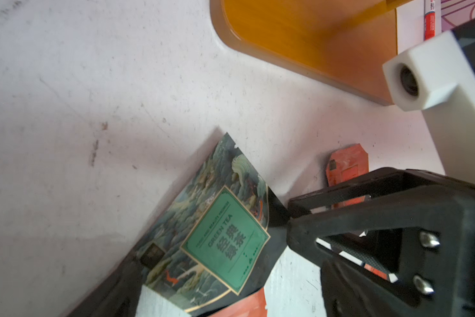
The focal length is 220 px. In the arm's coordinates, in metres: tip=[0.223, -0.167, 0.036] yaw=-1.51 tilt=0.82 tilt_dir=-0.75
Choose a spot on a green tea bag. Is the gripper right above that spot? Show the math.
Green tea bag: pixel (222, 236)
Where the gripper would land: (205, 253)
Gap right in the image ≈ 0.010 m
Gap up in the image ≈ 0.006 m
Image right, in the arm's axes = (cos(yaw), sin(yaw)) = (cos(-1.51), sin(-1.51)) = (0.061, -0.998)
Image up, in the arm's axes = (-sin(yaw), cos(yaw)) = (0.998, 0.061)
Move = gap right × image right + gap up × image up = 0.010 × (0.061, -0.998) + 0.006 × (0.998, 0.061) = (0.007, -0.010) m
Goal = tip + move = (0.223, -0.167) + (0.007, -0.010) = (0.230, -0.177) m
Length of the move = √(0.007² + (-0.010)²) = 0.012 m
Lined up (within 0.02 m)? 0.012 < 0.02, so yes
